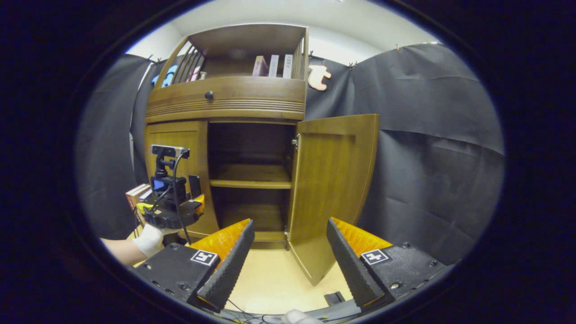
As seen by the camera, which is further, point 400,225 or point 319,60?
point 319,60

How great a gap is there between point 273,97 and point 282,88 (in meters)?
0.04

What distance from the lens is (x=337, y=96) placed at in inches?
38.43

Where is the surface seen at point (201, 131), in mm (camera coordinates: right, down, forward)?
(-262, -115, 362)

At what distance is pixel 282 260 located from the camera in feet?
1.57

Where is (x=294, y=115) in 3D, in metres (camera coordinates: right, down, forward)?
(0.016, -0.164, 0.392)

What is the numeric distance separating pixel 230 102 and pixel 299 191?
14.12 inches

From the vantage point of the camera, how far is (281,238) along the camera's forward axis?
0.52 meters

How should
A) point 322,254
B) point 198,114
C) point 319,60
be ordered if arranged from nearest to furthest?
1. point 322,254
2. point 198,114
3. point 319,60

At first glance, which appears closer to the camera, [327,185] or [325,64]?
[327,185]

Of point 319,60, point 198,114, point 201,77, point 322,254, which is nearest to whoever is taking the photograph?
point 322,254

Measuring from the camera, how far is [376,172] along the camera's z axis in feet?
2.69

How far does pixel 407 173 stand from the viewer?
1.961ft

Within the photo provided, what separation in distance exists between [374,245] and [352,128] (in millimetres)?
183

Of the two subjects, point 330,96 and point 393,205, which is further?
point 330,96

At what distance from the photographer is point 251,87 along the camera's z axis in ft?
1.16

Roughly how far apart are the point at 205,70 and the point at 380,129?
46.53 inches

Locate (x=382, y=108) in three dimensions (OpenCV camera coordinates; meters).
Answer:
(0.595, -0.416, 0.709)

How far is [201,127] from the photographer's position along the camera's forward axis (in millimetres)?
359

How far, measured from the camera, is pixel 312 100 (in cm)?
93.4

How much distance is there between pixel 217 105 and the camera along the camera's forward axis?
347mm

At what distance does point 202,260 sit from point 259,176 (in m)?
0.47

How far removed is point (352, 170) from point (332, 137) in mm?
84
